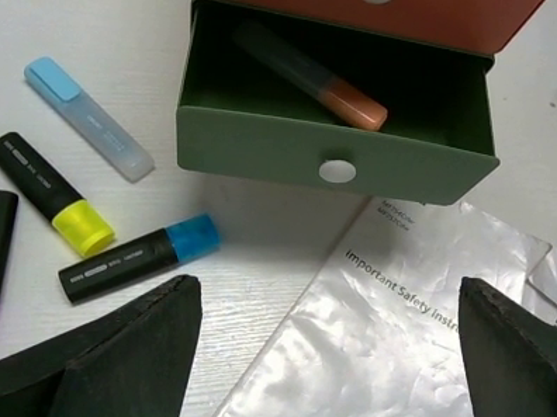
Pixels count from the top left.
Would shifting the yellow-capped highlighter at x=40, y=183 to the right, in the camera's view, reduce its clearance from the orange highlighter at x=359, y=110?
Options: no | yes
yes
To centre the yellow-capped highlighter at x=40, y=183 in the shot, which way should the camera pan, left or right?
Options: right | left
left
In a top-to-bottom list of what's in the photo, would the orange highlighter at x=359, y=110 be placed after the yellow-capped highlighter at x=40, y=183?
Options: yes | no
no
